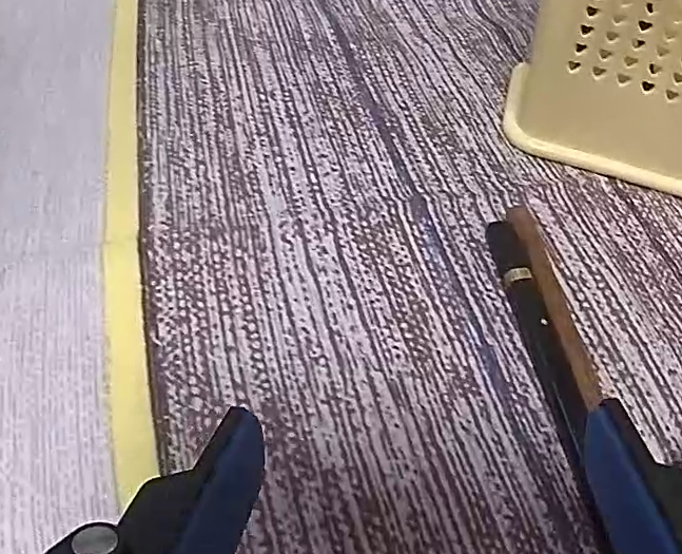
Question: Determine whether the surface at (513, 0) or the surface at (223, 198) is closer to the camera.
Answer: The surface at (223, 198)

Question: Checking: how far is the surface at (137, 427) from my camera right now? (Unit: millimetres)
Answer: ~144 mm

Question: Work out how far the surface at (152, 396) is from the surface at (605, 326). (Unit: millimetres)
Answer: ~123 mm

Question: I need to know: is the surface at (605, 326) over 96 mm from the camera? (Y/N)
Answer: Y

Question: Estimate depth: the surface at (50, 150). (Unit: millimetres)
Answer: ~203 mm

Question: What's the camera's distance to the surface at (152, 396)? (Unit: millimetres)
Answer: ~150 mm

